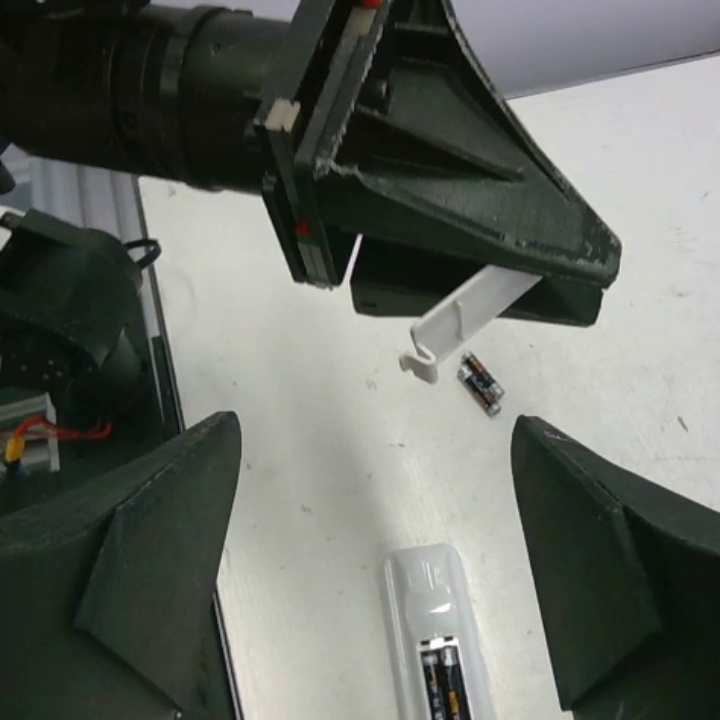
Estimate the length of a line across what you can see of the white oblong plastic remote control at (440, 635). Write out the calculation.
Actual size ~ 4.9 cm
Opposite edges: (393, 644), (475, 629)
Apparent size = sqrt((475 - 393)**2 + (644 - 629)**2) = 83 px
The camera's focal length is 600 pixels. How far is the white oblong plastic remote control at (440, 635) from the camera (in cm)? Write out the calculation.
Distance = focal length * actual size / apparent size = 600 * 4.9 / 83 = 35.4 cm
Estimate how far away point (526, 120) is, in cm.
62.3
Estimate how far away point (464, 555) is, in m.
0.385
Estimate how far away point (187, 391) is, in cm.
44.5
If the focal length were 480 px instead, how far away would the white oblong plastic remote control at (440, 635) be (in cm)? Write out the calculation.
Distance = focal length * actual size / apparent size = 480 * 4.9 / 83 = 28.3 cm
